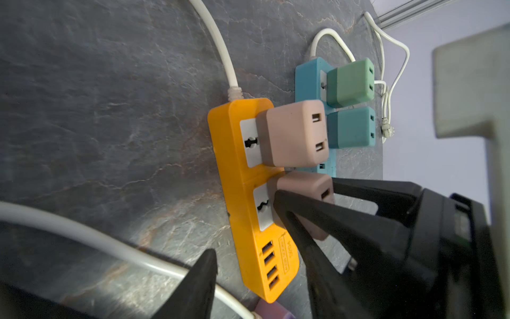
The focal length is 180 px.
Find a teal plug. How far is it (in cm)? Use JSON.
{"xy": [350, 128], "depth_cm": 20.1}
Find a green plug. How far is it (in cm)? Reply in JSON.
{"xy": [350, 83], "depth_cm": 20.1}
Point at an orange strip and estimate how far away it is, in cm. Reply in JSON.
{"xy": [232, 154], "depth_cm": 13.1}
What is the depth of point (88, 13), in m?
0.099
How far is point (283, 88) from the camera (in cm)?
21.4
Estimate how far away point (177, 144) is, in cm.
13.0
